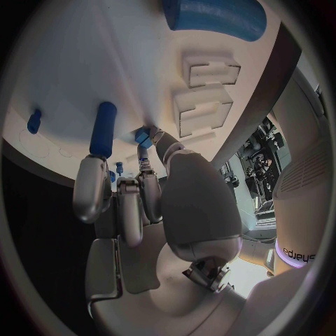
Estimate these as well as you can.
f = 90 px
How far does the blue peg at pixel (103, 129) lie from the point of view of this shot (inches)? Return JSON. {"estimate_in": 2}
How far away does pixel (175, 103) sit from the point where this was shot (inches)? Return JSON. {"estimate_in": 4}
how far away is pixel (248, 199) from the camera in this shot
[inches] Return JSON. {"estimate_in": 86}
